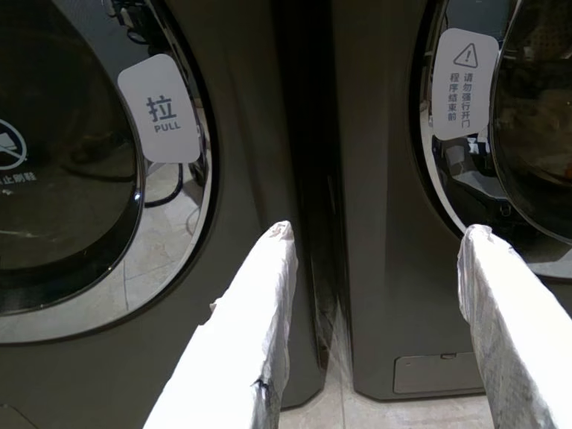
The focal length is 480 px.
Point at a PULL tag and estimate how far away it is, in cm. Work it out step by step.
Pixel: (162, 108)
Edges: (142, 60), (180, 163)
Apparent span = √((180 - 142)² + (163 - 60)²) = 110 px
Real span ≈ 9.4 cm
Distance = focal length × real span / apparent span = 480 × 9.4 / 110 = 41.0 cm
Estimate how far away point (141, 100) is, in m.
0.411
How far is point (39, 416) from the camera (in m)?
0.747
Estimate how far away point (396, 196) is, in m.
0.519
